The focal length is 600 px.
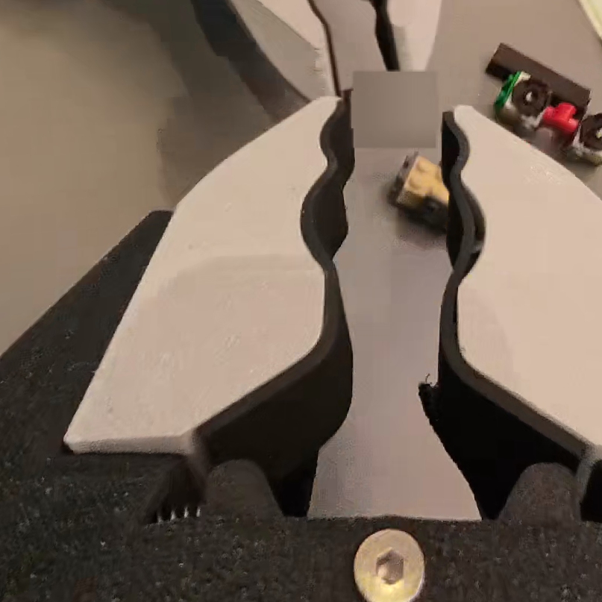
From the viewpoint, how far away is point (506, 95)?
226mm

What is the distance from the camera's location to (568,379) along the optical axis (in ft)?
0.23

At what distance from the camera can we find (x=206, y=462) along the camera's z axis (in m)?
0.07

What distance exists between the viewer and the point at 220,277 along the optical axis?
86 millimetres
